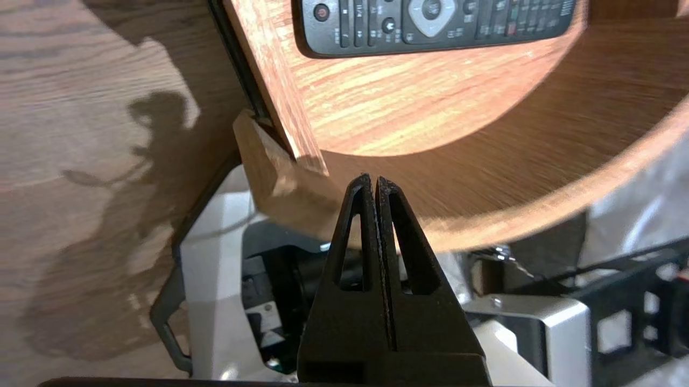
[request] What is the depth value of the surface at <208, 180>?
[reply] 29.5 inches.
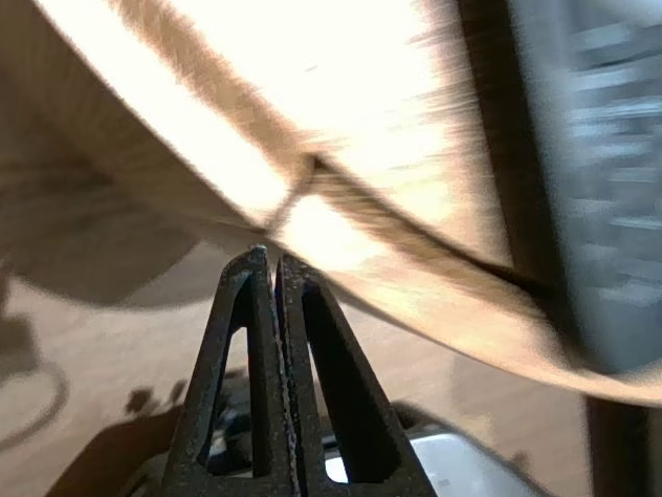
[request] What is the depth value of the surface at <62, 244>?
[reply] 27.3 inches.
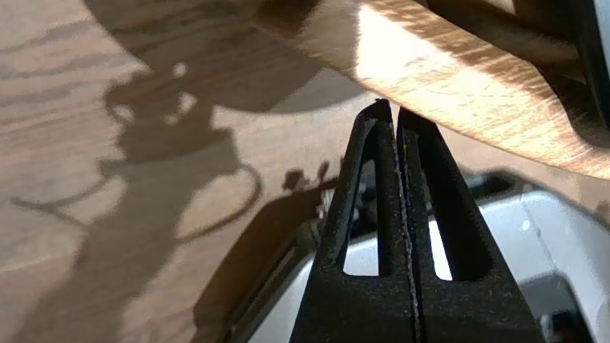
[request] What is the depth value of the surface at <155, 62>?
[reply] 26.8 inches.
